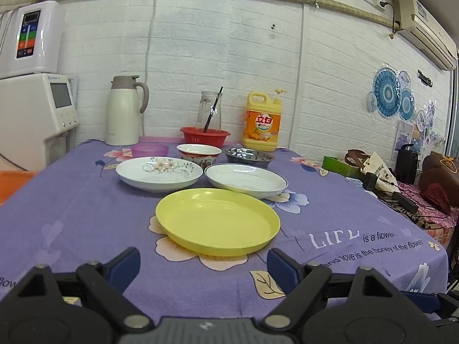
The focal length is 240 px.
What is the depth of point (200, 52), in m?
0.857
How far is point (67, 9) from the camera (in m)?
0.656
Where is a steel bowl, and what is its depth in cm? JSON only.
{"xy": [234, 158], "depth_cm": 59.5}
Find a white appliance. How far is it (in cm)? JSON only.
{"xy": [26, 116], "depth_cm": 60.2}
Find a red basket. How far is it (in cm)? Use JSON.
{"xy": [214, 138], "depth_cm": 81.6}
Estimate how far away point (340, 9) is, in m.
0.805
